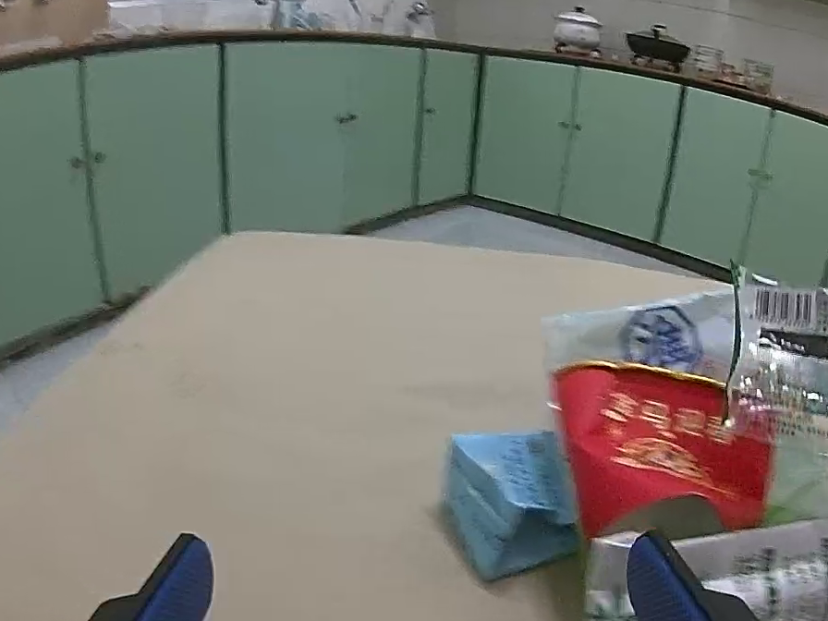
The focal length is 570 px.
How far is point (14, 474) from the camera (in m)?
0.226
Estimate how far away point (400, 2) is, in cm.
236.0
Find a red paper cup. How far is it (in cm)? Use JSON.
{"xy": [659, 452], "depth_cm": 18.7}
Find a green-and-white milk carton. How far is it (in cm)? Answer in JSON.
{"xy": [769, 582], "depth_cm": 14.4}
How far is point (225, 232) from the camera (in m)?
1.630
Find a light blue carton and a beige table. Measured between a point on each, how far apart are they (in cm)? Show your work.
Light blue carton: at (502, 500), depth ≈ 20.8 cm
Beige table: at (234, 397), depth ≈ 29.7 cm
Offset across the image ≈ 13.7 cm
Depth offset = 29.7 - 20.8 = 8.9 cm
Straight-line distance = √(offset across the image² + depth offset²) = √(13.7² + 8.9²) = 16.3 cm
